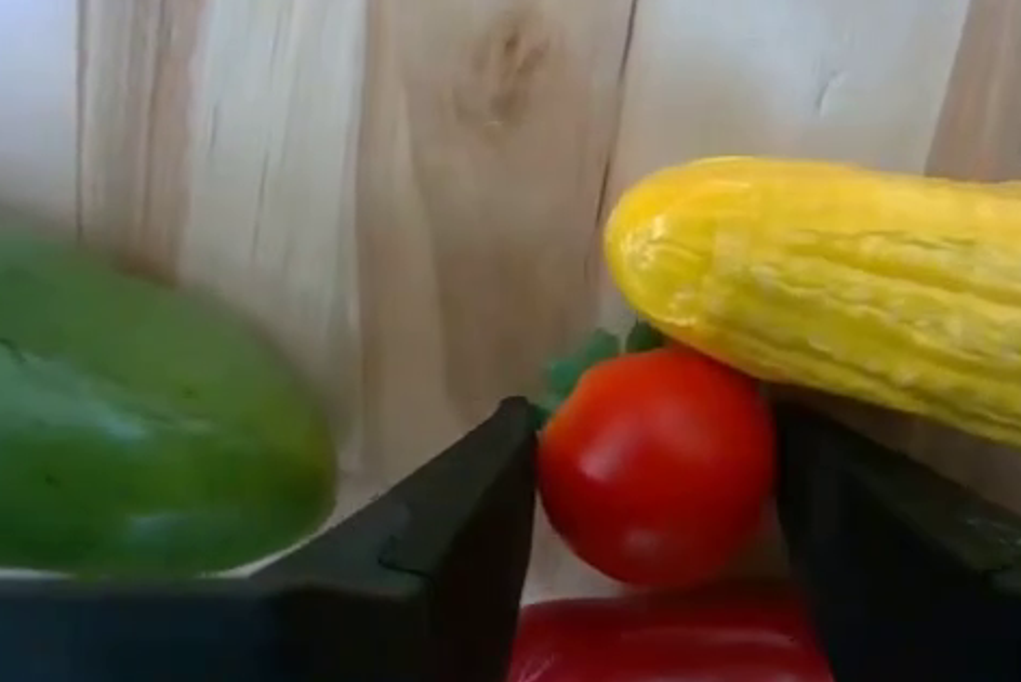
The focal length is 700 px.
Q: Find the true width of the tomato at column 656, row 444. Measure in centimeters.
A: about 3.0 cm
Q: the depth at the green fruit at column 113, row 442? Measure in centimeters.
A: about 8.6 cm
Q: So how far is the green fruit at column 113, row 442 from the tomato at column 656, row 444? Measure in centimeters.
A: about 6.7 cm
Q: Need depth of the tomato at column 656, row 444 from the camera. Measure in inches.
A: about 3.3 in
